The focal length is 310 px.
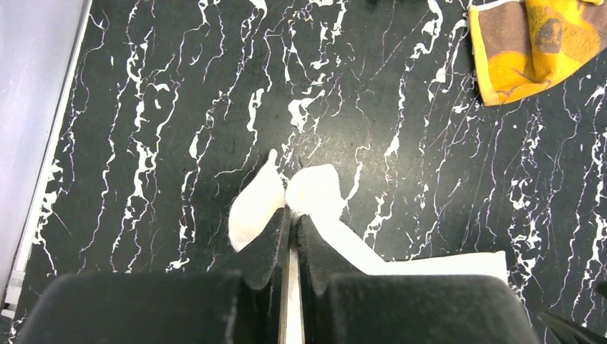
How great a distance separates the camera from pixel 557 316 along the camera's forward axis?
0.314m

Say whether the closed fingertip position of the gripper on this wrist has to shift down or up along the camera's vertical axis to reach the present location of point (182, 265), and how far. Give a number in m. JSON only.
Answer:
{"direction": "down", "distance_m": 0.088}

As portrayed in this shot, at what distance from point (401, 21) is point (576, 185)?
0.324 m

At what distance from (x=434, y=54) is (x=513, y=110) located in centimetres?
13.0

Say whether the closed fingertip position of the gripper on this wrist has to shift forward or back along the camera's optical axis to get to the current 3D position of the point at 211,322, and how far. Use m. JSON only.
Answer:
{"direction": "back", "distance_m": 0.115}

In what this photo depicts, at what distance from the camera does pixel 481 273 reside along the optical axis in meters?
0.403

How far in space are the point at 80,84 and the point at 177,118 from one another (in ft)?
0.369

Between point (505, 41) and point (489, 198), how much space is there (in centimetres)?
19.9

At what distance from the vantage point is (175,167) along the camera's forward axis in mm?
360

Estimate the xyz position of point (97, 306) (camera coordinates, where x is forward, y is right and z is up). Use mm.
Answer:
(32, -21, -14)

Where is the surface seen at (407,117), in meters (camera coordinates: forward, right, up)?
(0.386, 0.137, 0.072)

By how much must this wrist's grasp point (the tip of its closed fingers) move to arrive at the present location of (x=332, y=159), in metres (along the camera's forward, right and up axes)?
(0.230, 0.044, 0.038)

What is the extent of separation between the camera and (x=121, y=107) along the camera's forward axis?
35.1 cm

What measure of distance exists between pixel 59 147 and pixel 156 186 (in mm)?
115

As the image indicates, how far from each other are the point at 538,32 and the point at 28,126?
0.603 metres

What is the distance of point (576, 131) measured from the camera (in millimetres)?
411

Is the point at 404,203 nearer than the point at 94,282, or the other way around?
the point at 94,282

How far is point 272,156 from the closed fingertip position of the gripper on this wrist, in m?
0.226

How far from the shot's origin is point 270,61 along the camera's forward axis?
36.6 cm

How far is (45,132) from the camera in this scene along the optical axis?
0.350m

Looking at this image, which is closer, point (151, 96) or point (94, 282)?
point (94, 282)

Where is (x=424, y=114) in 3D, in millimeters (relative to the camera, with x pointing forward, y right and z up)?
(388, 159, 76)

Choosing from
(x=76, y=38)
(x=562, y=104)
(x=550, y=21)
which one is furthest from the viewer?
(x=562, y=104)

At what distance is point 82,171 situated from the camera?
13.78 inches

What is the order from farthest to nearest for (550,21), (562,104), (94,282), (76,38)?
(562,104) > (550,21) > (76,38) > (94,282)

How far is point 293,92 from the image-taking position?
37.1cm
